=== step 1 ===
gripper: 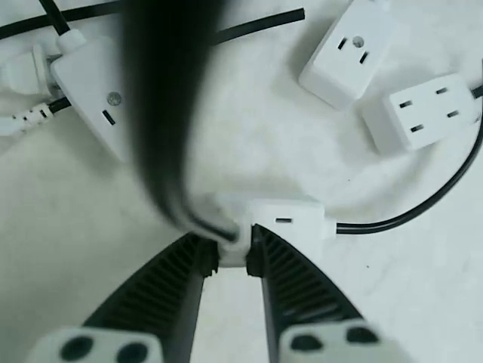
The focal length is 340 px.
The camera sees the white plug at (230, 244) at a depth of 13.3 cm.
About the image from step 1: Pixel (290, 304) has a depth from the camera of 9.0 cm.
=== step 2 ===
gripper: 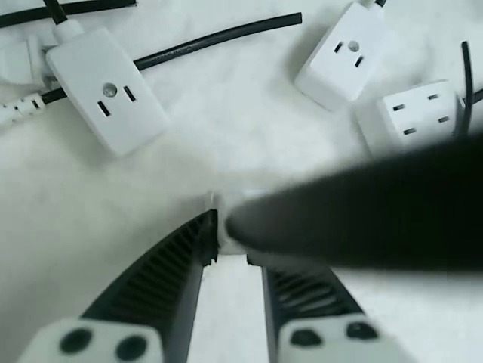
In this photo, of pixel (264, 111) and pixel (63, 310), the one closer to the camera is pixel (63, 310).
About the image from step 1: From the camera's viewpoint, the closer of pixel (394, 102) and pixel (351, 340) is pixel (351, 340).
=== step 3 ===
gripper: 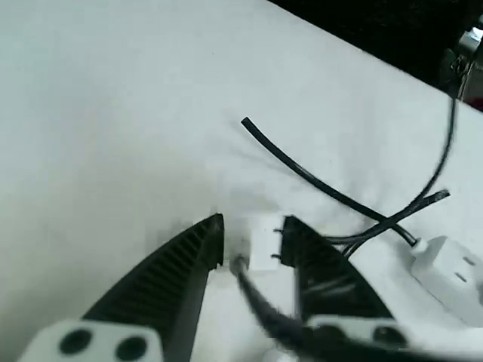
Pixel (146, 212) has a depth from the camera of 19.8 cm.
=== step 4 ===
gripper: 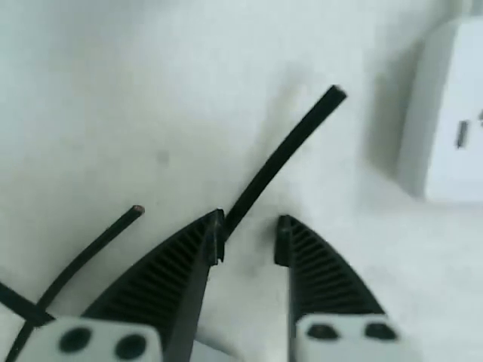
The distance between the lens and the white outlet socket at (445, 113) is 10.4 cm.
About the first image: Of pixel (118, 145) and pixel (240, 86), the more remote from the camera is pixel (240, 86).
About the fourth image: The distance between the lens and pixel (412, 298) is 13.9 cm.
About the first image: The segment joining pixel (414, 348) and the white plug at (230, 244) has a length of 13.0 cm.
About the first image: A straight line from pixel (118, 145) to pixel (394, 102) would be 13.7 cm long.
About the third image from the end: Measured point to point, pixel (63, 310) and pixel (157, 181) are 6.6 cm apart.
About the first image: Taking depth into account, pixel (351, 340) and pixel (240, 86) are 14.1 cm apart.
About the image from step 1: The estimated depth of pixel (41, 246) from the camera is 16.3 cm.
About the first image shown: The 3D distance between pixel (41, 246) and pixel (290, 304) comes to 13.1 cm.
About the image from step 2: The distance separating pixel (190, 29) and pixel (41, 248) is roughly 12.4 cm.
